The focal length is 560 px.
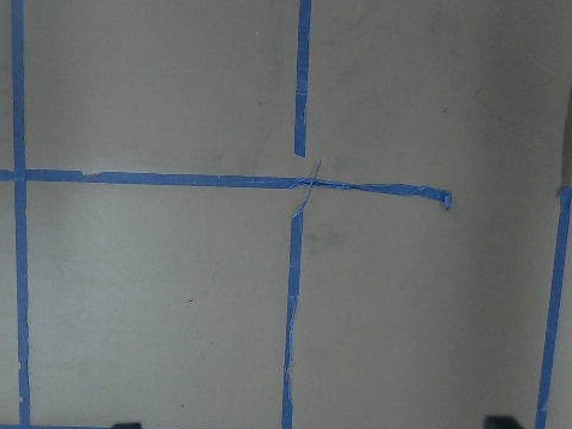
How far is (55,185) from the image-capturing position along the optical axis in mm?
485

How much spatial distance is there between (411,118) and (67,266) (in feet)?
1.08

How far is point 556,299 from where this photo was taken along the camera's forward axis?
0.51 metres

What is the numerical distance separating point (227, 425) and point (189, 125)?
27.9cm

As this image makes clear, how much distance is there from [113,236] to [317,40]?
0.25 m

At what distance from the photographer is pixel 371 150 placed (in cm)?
49.2

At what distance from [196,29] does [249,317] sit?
0.841 ft

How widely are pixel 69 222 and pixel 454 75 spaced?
0.36 m

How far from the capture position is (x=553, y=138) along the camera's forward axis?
19.54 inches

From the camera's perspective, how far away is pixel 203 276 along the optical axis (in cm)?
49.9

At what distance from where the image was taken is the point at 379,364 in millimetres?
514

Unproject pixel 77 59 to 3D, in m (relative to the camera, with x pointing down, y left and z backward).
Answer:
(-0.132, 0.178, -0.474)

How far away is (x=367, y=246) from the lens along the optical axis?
0.50 m

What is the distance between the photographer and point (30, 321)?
49.8cm

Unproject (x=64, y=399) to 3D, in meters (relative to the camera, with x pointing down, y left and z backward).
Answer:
(0.172, 0.206, -0.507)

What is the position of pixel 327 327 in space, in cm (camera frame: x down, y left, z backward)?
(10.3, -3.8, -50.9)

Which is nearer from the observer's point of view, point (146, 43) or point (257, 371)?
point (146, 43)

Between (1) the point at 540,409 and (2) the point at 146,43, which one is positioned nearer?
(2) the point at 146,43

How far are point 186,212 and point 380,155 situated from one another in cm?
17.7

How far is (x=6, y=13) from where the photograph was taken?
0.47 meters

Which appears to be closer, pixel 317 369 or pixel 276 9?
pixel 276 9
